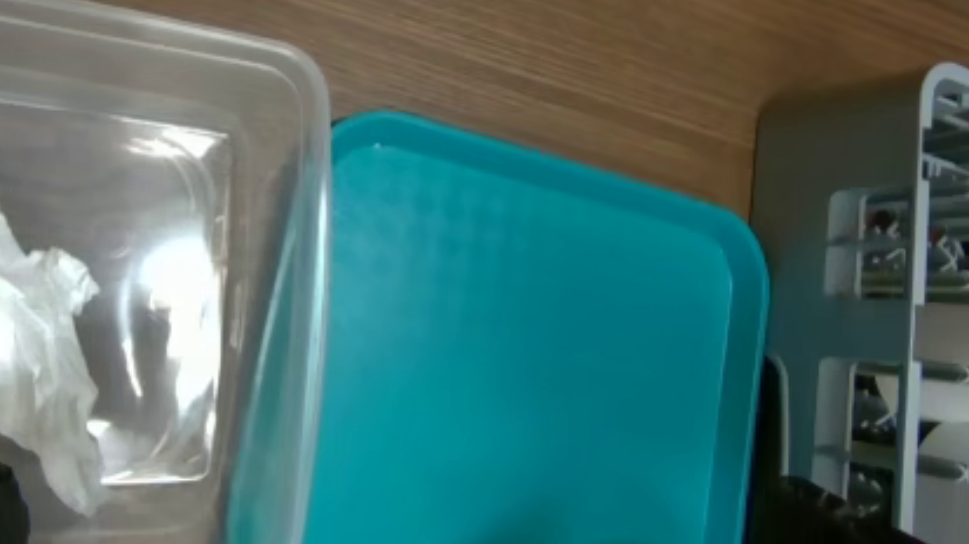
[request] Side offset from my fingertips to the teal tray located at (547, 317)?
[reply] Right by 85 millimetres.
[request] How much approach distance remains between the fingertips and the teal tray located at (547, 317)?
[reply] 286 millimetres.
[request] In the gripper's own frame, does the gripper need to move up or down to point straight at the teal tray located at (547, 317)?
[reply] Down.
